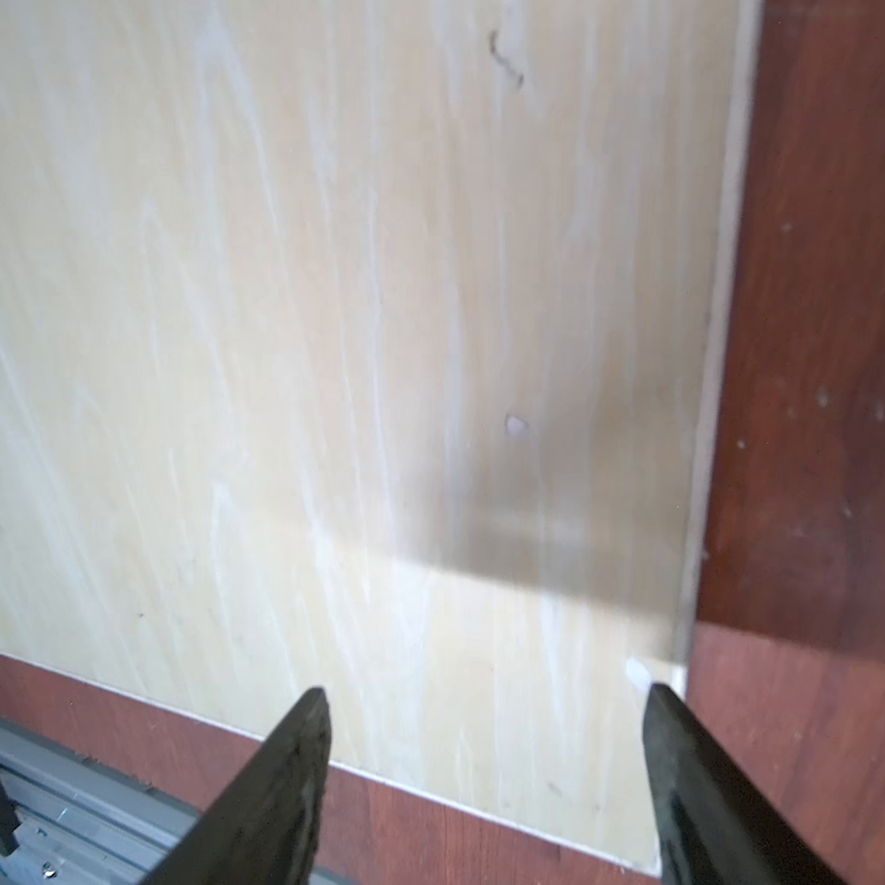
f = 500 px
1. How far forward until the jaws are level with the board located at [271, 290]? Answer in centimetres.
4.9 centimeters ahead.
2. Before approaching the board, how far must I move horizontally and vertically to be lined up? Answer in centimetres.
You'd go 5.0 centimeters to the left and 6.5 centimeters up.
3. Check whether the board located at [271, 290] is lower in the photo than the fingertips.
No.
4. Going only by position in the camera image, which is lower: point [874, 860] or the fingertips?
In the camera image, point [874, 860] appears lower than the fingertips.
